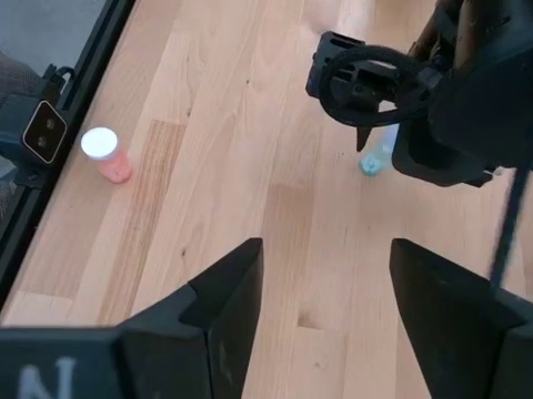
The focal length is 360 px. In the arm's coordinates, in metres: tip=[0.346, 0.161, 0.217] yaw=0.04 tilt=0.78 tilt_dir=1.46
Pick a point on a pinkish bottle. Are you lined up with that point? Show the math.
Pinkish bottle: pixel (100, 140)
Going straight down, the gripper lands at: (268, 321)
Gap right in the picture ≈ -0.142 m
Gap up in the picture ≈ 0.127 m
Picture right, in the arm's axes = (cos(yaw), sin(yaw)) = (cos(0.04), sin(0.04)) = (0.999, 0.040)
Picture up, in the arm's axes = (-sin(yaw), cos(yaw)) = (-0.040, 0.999)
Move = gap right * picture right + gap up * picture up = -0.142 * (0.999, 0.040) + 0.127 * (-0.040, 0.999) = (-0.147, 0.121) m
Goal = tip + move = (0.346, 0.161) + (-0.147, 0.121) = (0.199, 0.282) m
Length of the move = sqrt((-0.147)^2 + 0.121^2) = 0.190 m
Lined up (within 0.02 m)? 0.190 >= 0.02, so no
